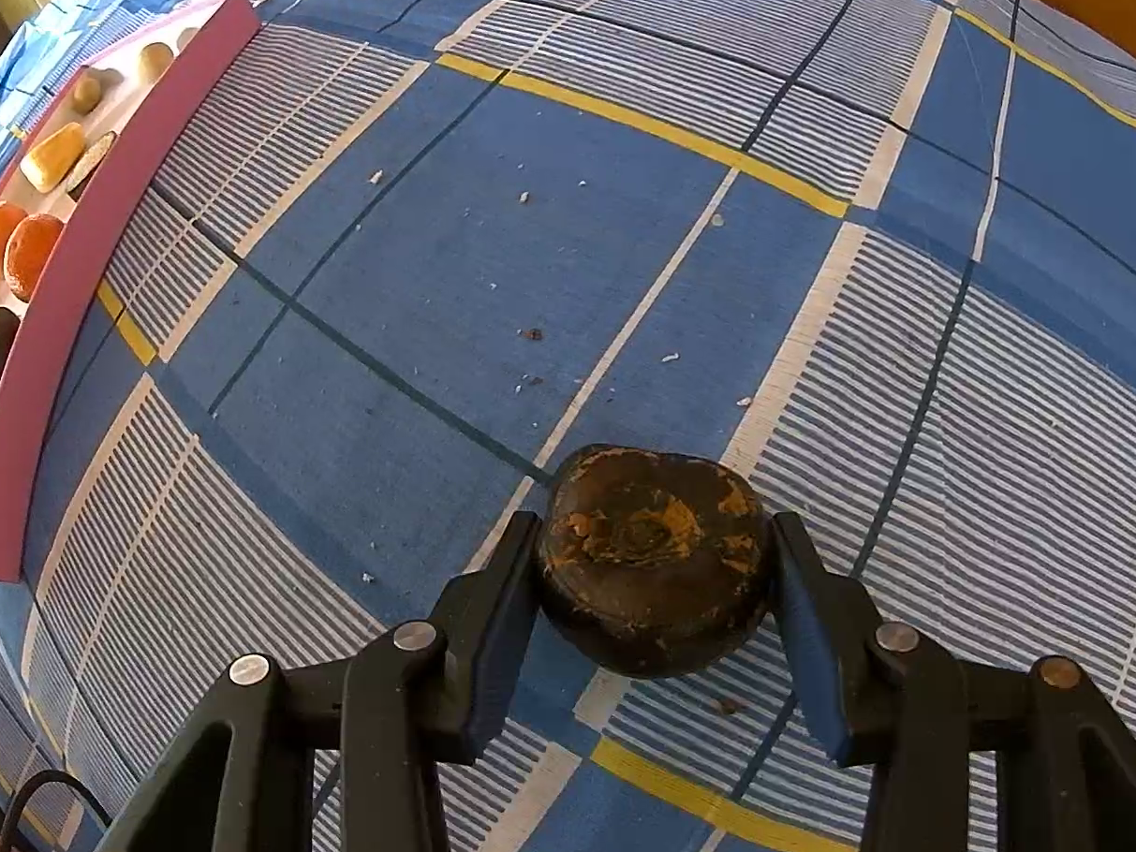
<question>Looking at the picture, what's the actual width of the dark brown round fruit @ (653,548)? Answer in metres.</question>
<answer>0.045</answer>
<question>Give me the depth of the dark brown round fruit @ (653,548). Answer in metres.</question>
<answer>0.102</answer>
